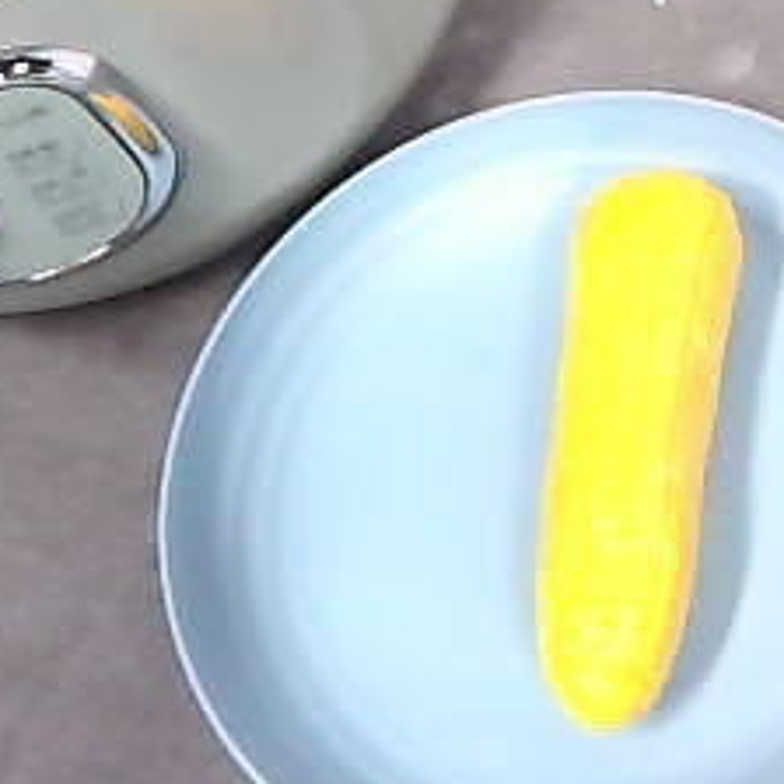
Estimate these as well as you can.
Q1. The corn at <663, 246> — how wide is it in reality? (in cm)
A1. 3.4

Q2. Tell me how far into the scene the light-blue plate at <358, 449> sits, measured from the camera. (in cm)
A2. 39.8

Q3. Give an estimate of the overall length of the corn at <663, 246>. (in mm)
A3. 130

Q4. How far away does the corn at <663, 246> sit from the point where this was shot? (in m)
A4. 0.375

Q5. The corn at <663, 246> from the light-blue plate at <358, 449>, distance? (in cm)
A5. 9.4

